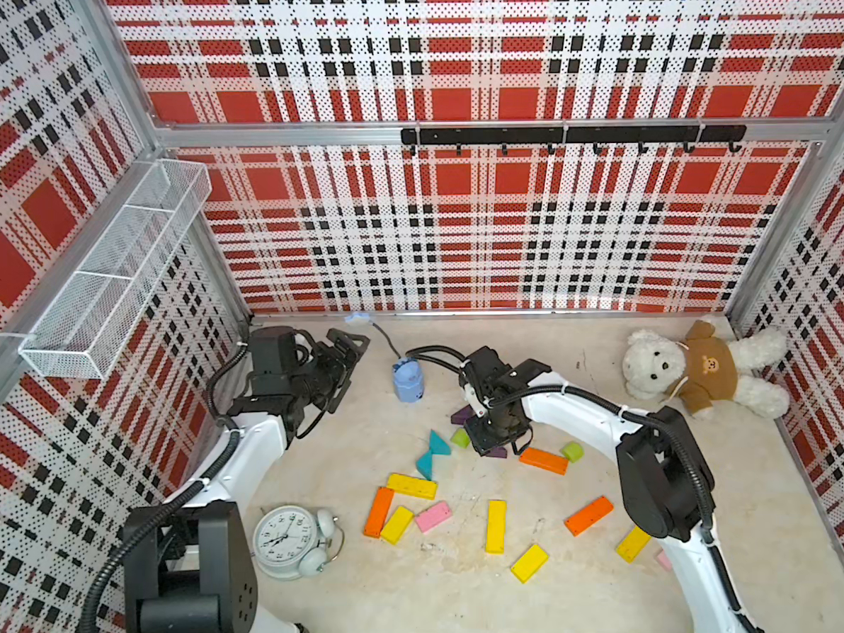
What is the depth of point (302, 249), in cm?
113.8
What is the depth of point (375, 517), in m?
0.914
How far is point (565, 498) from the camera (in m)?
0.942
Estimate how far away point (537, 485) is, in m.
0.974
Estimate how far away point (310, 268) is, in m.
1.182
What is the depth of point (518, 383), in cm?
71.7
